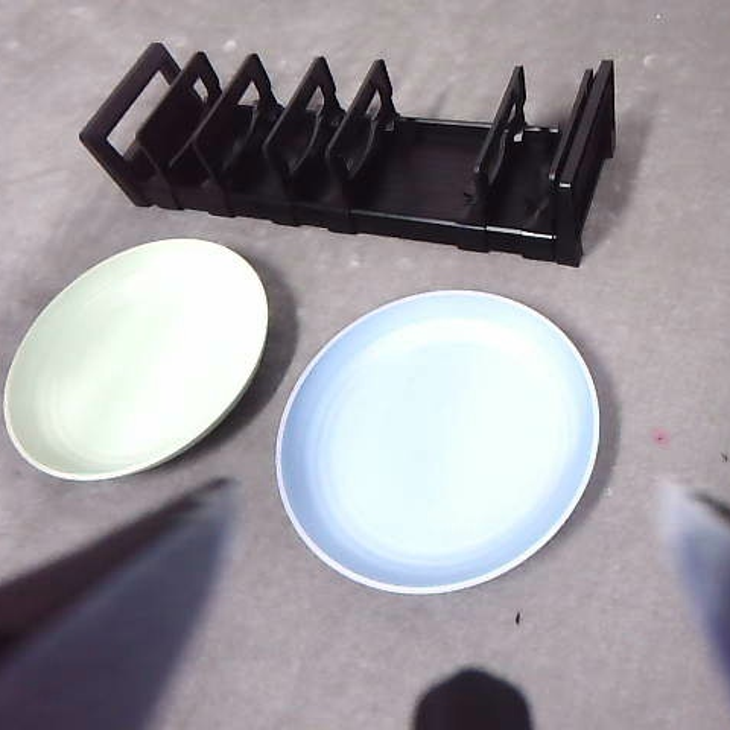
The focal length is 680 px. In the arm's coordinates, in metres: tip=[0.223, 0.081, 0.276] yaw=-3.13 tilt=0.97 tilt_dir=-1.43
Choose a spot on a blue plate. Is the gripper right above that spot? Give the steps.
Blue plate: pixel (438, 438)
Going straight down, the gripper lands at: (550, 700)
Gap right in the image ≈ -0.062 m
Gap up in the image ≈ 0.152 m
Image right, in the arm's axes = (cos(yaw), sin(yaw)) = (cos(-3.13), sin(-3.13)) = (-1.000, -0.012)
Image up, in the arm's axes = (-sin(yaw), cos(yaw)) = (0.012, -1.000)
Move = gap right × image right + gap up × image up = -0.062 × (-1.000, -0.012) + 0.152 × (0.012, -1.000) = (0.064, -0.151) m
Target = tip + move = (0.223, 0.081) + (0.064, -0.151) = (0.287, -0.070) m
Length of the move = √(0.064² + (-0.151)²) = 0.164 m
Lined up (within 0.02 m)? 0.164 ≥ 0.02, so no
